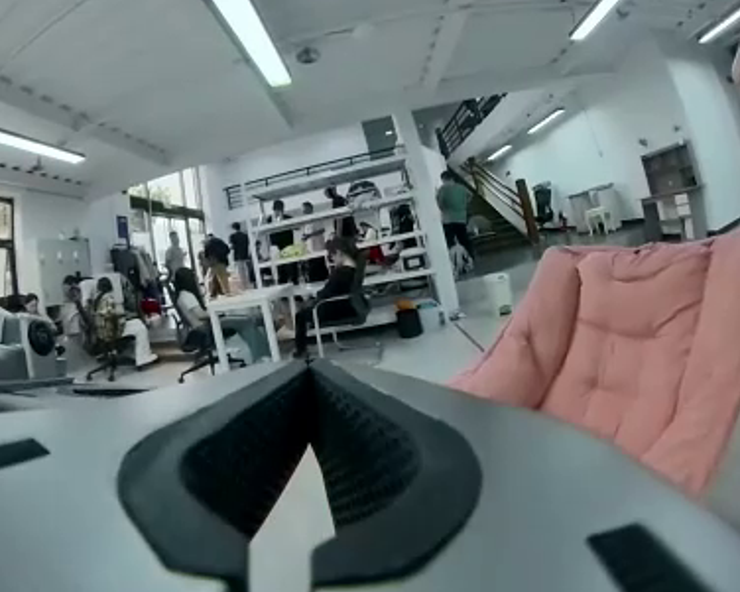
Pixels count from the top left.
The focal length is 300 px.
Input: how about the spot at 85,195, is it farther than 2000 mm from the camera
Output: yes
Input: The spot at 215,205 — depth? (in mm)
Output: 4460
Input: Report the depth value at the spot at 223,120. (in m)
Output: 2.880
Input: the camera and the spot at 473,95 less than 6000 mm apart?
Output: yes
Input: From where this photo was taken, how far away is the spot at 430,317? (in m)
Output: 3.139
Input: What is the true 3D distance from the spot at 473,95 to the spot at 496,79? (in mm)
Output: 463
